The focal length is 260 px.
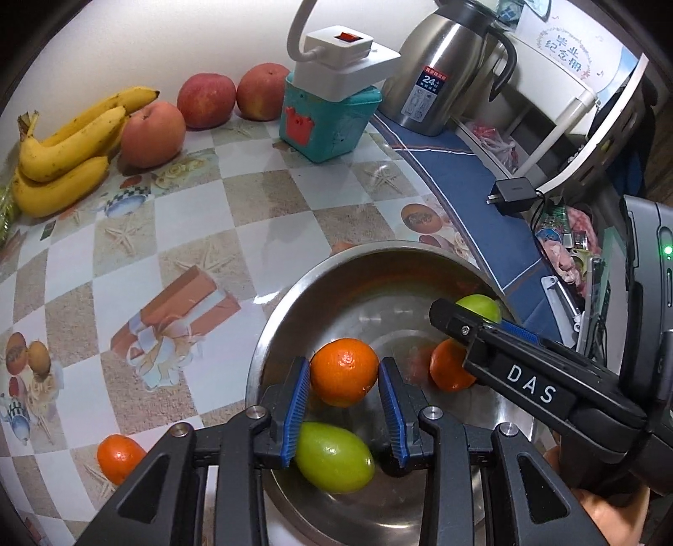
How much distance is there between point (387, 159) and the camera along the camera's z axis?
0.924ft

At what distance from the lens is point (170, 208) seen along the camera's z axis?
17.8cm

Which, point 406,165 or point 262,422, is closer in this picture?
point 262,422

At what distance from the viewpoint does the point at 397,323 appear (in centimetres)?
19.7

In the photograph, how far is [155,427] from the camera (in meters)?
0.119

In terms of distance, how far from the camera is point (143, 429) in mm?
115

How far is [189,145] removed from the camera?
0.214m

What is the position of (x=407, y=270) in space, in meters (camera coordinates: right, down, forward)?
(0.053, -0.020, 0.198)

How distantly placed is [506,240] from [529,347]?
0.283 metres

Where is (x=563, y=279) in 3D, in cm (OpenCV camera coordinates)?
(32.6, -2.4, 27.4)

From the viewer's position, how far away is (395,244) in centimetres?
18.4

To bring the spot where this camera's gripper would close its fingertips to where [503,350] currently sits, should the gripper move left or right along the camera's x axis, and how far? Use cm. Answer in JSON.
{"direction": "right", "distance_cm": 6.1}

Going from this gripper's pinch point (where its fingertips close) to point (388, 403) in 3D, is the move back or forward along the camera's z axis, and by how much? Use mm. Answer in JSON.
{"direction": "back", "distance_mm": 36}

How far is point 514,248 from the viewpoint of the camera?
29.3 cm

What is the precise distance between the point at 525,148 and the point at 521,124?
79 mm

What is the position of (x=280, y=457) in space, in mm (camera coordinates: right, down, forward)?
(-18, 49, 66)

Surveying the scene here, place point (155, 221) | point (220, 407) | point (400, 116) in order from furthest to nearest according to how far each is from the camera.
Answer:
point (400, 116) → point (155, 221) → point (220, 407)

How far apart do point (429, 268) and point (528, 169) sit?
0.395 m

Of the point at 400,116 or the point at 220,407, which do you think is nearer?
the point at 220,407

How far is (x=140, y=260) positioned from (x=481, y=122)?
659 millimetres

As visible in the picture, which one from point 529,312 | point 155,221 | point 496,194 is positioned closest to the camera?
point 155,221

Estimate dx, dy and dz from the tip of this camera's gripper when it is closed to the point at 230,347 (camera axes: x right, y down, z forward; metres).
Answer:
(-0.071, -0.001, 0.025)

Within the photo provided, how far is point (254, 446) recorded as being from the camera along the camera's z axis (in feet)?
0.224

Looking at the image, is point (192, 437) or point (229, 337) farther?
point (229, 337)

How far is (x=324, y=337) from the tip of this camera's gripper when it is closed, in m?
0.046

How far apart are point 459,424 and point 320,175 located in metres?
0.241

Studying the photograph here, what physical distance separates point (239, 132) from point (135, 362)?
10.22 inches
